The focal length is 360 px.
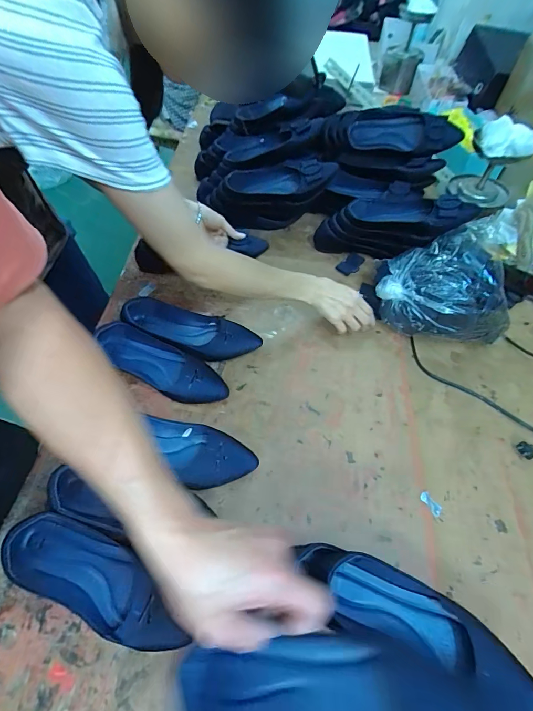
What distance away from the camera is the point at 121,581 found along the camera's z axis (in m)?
0.46

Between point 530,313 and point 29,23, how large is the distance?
96.6 centimetres

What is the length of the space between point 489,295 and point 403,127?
51.6 cm

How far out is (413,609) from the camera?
0.44 metres

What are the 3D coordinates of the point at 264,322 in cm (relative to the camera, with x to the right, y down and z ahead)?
(-0.4, -6.7, 73.6)

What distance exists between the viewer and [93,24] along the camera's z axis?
14.14 inches

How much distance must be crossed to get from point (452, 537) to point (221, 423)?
1.281ft

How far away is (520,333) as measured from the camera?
770mm

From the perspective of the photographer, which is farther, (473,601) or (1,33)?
(473,601)

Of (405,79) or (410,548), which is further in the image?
(405,79)

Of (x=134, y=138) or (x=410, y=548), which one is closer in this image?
(x=134, y=138)

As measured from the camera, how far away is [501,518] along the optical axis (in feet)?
1.81

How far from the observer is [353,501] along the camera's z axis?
1.777ft

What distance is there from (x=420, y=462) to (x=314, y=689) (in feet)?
1.25

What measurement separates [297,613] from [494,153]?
0.89m

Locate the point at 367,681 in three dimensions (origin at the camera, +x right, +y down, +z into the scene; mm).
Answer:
(80, 257, 282)

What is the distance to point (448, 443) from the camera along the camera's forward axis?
2.026ft

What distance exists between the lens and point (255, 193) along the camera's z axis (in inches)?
32.55

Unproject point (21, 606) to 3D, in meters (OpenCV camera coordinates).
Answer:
(-0.310, 0.317, 0.448)

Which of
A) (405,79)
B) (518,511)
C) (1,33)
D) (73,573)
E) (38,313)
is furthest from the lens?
(405,79)

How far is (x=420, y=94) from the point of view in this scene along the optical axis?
1373mm

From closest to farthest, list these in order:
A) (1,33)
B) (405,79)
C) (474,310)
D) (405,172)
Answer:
1. (1,33)
2. (474,310)
3. (405,172)
4. (405,79)

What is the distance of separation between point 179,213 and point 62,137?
0.14m
